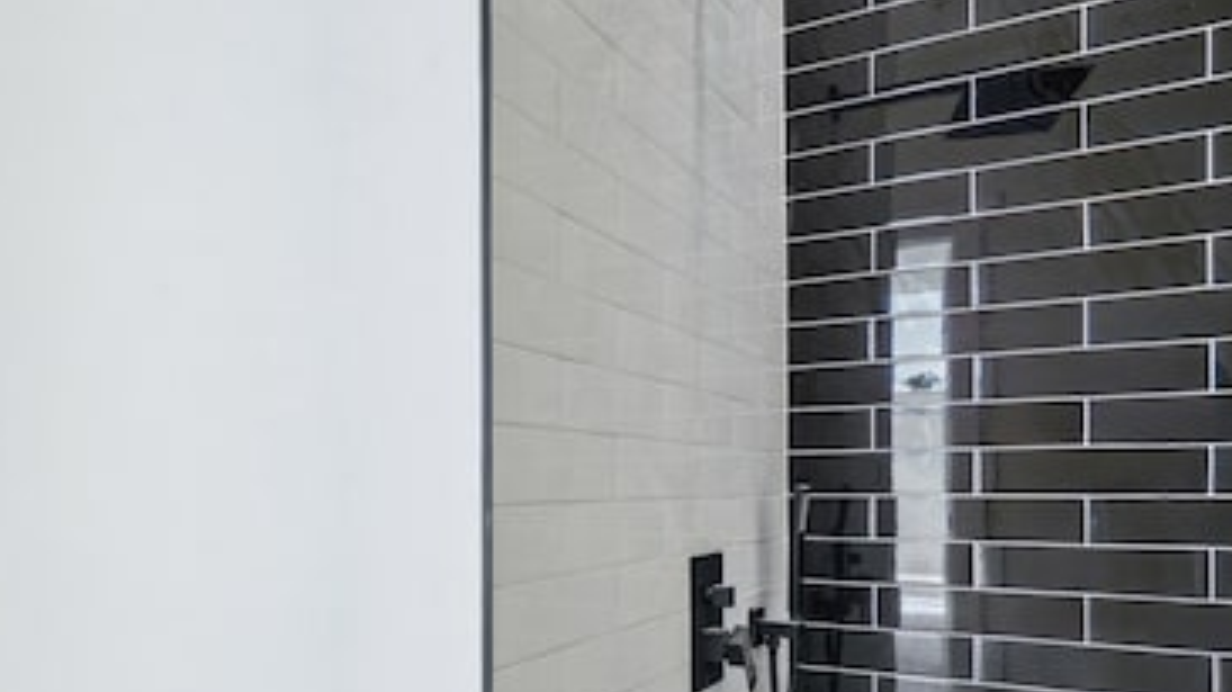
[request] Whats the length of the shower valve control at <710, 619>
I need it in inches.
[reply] 6.3 inches
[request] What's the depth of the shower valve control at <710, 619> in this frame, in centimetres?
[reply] 145.9 centimetres
